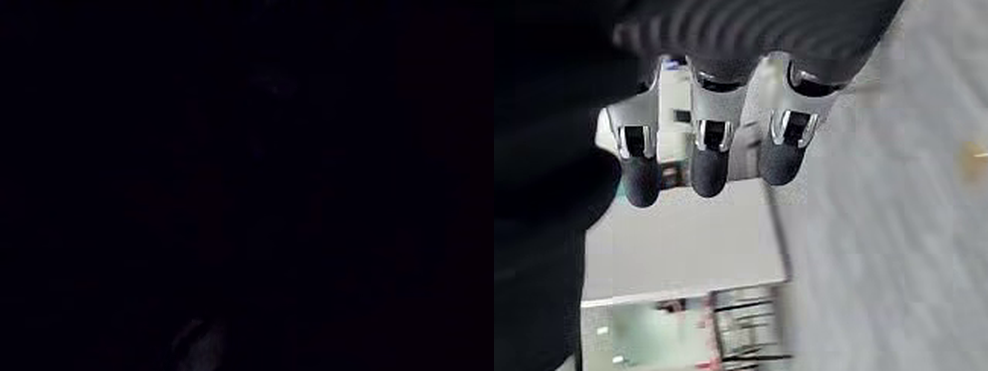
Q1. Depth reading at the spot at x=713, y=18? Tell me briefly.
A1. Maybe 3.3 inches.

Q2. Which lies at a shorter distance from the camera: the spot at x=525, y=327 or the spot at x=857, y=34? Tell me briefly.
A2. Looks like the spot at x=525, y=327.

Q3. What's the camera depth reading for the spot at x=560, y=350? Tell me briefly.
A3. About 3.5 inches from the camera.

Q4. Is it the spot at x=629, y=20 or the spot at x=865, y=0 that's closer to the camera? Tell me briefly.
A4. Going with the spot at x=629, y=20.

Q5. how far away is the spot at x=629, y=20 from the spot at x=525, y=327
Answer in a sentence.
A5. My estimate is 2.2 inches.

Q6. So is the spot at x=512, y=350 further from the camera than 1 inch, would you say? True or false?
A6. true

